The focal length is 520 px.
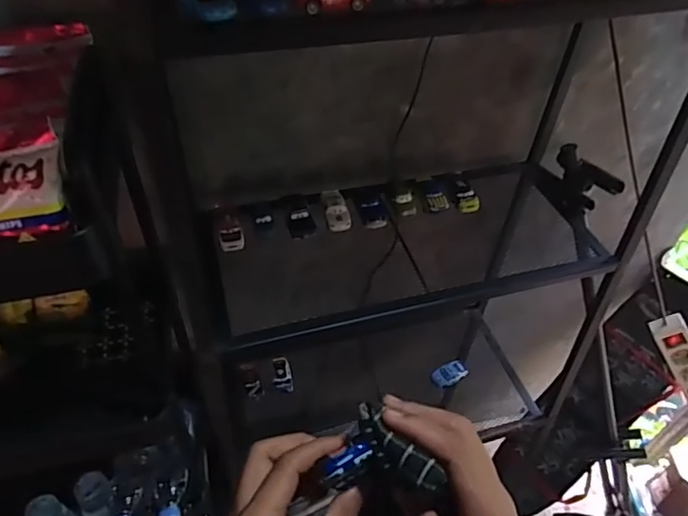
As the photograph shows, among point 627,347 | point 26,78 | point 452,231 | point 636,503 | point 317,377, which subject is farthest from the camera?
point 636,503

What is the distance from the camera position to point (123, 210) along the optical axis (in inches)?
26.43

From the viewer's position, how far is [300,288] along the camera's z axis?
96.0 cm

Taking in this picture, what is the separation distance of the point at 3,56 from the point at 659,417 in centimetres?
167.8

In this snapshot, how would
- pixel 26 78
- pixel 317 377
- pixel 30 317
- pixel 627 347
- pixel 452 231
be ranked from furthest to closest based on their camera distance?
pixel 627 347
pixel 317 377
pixel 452 231
pixel 30 317
pixel 26 78

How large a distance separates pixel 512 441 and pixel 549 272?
0.827 metres

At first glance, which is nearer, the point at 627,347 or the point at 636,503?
the point at 627,347

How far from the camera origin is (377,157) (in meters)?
0.785

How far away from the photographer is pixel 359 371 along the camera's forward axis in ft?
3.626

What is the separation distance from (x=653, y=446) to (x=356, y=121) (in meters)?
1.356

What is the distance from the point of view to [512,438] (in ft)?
4.664

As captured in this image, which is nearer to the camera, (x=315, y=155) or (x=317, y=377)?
(x=315, y=155)

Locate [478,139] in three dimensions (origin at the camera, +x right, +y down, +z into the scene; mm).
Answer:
(214, -187, 828)

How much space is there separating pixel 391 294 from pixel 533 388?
0.654m

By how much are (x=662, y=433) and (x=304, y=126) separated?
1.367 m

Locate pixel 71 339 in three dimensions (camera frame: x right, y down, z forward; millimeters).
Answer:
(-388, 115, 742)

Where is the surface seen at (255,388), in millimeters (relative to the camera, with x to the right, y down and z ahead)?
(-161, 236, 945)

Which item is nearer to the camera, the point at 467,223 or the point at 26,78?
the point at 26,78

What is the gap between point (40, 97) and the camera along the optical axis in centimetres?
45.3

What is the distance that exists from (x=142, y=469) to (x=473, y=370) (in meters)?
1.021

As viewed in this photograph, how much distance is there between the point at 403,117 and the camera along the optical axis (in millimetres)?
739

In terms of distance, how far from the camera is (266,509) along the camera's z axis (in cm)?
29.4

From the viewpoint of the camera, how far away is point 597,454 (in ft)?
4.137
